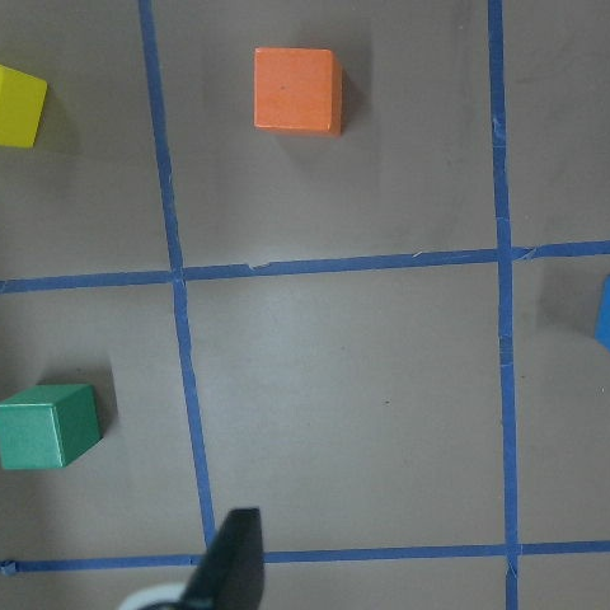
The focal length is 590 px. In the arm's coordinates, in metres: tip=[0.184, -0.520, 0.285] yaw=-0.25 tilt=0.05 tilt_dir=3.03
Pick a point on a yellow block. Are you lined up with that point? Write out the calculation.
Yellow block: at (14, 94)
Spot straight below the gripper: (428, 336)
Error right in the picture ≈ -0.274 m
Error up in the picture ≈ 0.178 m
Picture right, in the arm's axes = (cos(yaw), sin(yaw)) = (cos(-0.25), sin(-0.25)) = (0.969, -0.247)
Picture up, in the arm's axes = (-sin(yaw), cos(yaw)) = (0.247, 0.969)
Move = error right × picture right + error up × picture up = -0.274 × (0.969, -0.247) + 0.178 × (0.247, 0.969) = (-0.222, 0.240) m
New position = tip + move = (0.184, -0.520) + (-0.222, 0.240) = (-0.038, -0.280) m
Distance to move = √((-0.222)² + 0.240²) = 0.327 m
Lined up (within 0.02 m)? 0.327 ≥ 0.02, so no
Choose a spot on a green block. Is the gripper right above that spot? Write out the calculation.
Green block: at (45, 425)
Spot straight below the gripper: (428, 336)
Error right in the picture ≈ -0.274 m
Error up in the picture ≈ -0.050 m
Picture right, in the arm's axes = (cos(yaw), sin(yaw)) = (cos(-0.25), sin(-0.25)) = (0.969, -0.247)
Picture up, in the arm's axes = (-sin(yaw), cos(yaw)) = (0.247, 0.969)
Move = error right × picture right + error up × picture up = -0.274 × (0.969, -0.247) + (-0.050) × (0.247, 0.969) = (-0.278, 0.019) m
New position = tip + move = (0.184, -0.520) + (-0.278, 0.019) = (-0.094, -0.501) m
Distance to move = √((-0.278)² + 0.019²) = 0.279 m
Lined up (within 0.02 m)? 0.279 ≥ 0.02, so no
